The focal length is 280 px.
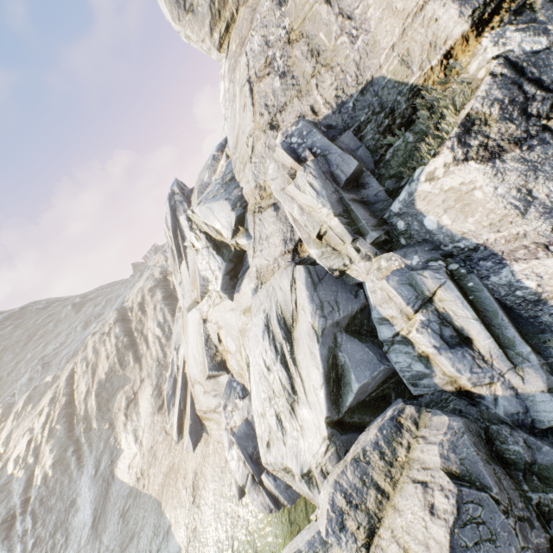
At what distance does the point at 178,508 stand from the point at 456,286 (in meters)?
16.8

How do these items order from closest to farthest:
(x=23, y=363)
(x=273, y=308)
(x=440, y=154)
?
1. (x=440, y=154)
2. (x=273, y=308)
3. (x=23, y=363)

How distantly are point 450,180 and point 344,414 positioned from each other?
5.23 m

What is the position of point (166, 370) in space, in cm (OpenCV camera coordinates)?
(-946, 805, 2375)

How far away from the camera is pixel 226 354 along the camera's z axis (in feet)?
44.0

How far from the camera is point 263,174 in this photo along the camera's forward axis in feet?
32.3

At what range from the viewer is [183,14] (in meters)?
12.4

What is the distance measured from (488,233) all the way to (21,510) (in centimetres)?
3576

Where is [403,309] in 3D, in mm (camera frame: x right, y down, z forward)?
(2605, 680, 5652)

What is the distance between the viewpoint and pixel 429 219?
18.7 ft

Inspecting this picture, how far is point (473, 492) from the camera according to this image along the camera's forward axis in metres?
3.42

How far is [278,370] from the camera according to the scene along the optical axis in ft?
25.7

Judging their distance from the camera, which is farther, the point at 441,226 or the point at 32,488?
the point at 32,488

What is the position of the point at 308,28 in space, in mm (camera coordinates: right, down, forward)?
(932, -7142, 7949)

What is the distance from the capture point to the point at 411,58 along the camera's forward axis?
19.0 feet

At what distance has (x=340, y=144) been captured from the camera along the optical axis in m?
6.75

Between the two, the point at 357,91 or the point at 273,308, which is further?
the point at 273,308

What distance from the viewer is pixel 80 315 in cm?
6831

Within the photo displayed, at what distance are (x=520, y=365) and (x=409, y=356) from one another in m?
1.74

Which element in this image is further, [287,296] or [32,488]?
[32,488]

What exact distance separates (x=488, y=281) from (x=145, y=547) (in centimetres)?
1957

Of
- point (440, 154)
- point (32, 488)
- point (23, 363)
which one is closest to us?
point (440, 154)

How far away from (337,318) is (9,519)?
3366 cm
